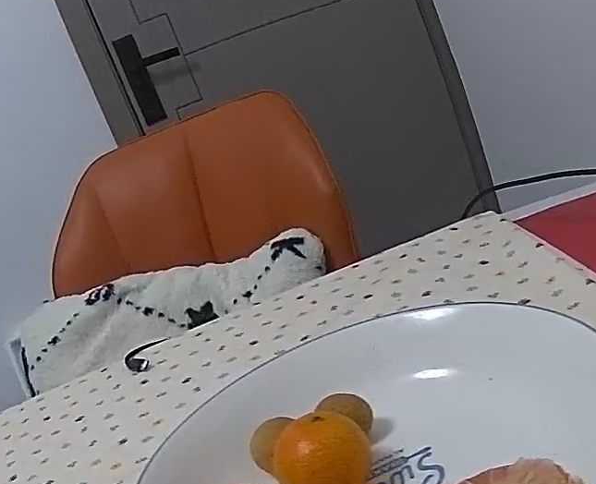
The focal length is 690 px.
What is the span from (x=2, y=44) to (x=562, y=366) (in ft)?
5.651

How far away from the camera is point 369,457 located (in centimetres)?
27.3

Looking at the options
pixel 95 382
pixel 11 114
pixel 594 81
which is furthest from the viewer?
pixel 11 114

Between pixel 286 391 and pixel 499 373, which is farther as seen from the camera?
pixel 286 391

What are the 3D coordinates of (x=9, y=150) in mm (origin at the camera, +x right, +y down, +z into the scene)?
(-743, -267, 1697)

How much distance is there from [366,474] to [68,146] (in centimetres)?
161.8

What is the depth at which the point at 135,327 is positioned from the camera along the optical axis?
91.3cm

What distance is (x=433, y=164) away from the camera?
187.0 centimetres

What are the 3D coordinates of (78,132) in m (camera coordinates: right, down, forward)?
(-0.559, -0.300, 1.719)

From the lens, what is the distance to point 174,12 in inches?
66.30

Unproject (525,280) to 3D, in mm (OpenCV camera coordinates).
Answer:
(149, 21, 437)

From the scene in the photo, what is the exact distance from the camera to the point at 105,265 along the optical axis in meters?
1.027

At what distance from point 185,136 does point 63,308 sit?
1.065 ft

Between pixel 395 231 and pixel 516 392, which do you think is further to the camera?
pixel 395 231

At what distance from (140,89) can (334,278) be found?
1284mm

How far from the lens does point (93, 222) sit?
1.044 m

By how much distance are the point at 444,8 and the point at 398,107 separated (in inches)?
11.79

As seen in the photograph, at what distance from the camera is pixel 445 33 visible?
177.5 cm

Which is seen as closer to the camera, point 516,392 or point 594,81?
point 516,392

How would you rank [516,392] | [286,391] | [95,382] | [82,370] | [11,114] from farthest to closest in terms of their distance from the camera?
1. [11,114]
2. [82,370]
3. [95,382]
4. [286,391]
5. [516,392]

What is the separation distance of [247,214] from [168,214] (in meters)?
0.129

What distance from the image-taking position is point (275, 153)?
3.142 feet

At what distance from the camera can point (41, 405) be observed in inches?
21.70
